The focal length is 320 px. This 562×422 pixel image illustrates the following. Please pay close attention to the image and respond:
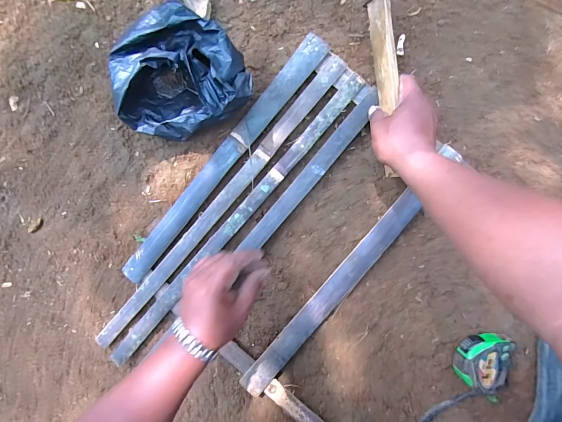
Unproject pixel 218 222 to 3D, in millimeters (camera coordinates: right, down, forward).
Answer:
(-99, 19, 505)

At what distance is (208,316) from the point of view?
34.1cm

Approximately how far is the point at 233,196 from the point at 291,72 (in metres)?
0.20

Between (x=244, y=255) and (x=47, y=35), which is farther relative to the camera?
(x=47, y=35)

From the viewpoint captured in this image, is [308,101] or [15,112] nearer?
[308,101]

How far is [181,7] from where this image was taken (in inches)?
17.06

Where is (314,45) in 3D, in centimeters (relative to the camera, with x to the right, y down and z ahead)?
(4.8, -24.1, 47.9)

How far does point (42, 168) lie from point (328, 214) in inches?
19.07

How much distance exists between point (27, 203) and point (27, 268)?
11.2 cm

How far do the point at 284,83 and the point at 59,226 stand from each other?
43.8 centimetres

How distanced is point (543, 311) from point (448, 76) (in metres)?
0.38

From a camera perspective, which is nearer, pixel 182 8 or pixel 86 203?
pixel 182 8

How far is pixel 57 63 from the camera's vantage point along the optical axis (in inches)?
20.60

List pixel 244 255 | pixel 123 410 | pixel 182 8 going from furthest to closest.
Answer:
1. pixel 182 8
2. pixel 244 255
3. pixel 123 410

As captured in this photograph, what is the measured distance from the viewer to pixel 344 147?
482 mm

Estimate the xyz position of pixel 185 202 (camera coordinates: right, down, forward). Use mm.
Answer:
(-149, -12, 495)

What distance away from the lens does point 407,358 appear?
19.61 inches

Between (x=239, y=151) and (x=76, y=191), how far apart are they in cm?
29.2

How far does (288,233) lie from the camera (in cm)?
50.8

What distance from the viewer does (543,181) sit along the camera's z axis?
0.49 meters

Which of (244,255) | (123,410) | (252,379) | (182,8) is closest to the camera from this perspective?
(123,410)

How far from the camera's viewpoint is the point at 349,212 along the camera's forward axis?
49.2 cm

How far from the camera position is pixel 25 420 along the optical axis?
1.721 ft
